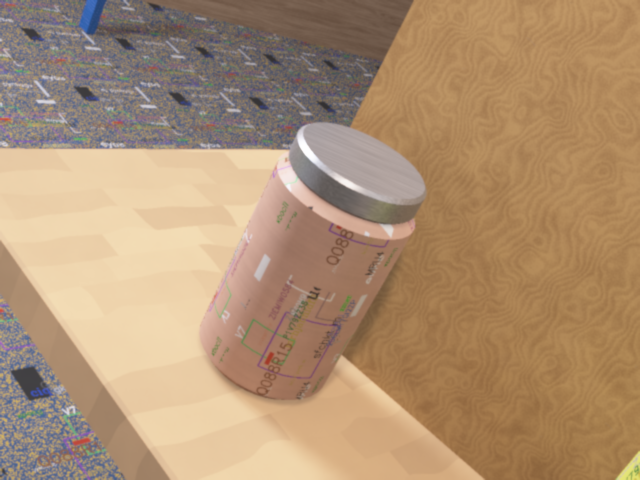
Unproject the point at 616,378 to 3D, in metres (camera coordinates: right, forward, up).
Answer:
(0.146, 0.456, -0.068)

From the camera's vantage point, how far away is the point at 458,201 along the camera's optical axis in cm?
48.7

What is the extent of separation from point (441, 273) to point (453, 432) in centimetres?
9.0

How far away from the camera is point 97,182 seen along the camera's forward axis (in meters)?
0.589

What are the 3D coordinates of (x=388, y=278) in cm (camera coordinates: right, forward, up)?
(3.8, 52.0, -2.2)

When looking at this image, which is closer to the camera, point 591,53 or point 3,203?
point 591,53

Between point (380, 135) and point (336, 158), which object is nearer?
point (336, 158)

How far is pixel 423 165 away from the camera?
1.624 ft

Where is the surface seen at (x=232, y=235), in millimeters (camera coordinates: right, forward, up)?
(-57, 608, 3)

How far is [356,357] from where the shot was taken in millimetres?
542

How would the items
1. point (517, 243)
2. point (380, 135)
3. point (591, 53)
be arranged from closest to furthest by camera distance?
point (591, 53) → point (517, 243) → point (380, 135)

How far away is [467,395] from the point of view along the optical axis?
505 mm

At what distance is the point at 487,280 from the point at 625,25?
144mm

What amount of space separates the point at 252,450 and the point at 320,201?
0.126 metres

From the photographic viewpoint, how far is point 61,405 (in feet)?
5.186

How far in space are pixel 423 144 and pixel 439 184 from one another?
2.3 cm

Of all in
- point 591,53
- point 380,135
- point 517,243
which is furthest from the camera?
point 380,135

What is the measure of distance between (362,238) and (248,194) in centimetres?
24.6

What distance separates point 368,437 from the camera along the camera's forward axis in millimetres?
495

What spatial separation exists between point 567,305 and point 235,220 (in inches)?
9.73

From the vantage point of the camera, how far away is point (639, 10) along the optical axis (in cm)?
42.0

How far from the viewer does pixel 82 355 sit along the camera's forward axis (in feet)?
1.493

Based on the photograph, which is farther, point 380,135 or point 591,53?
point 380,135
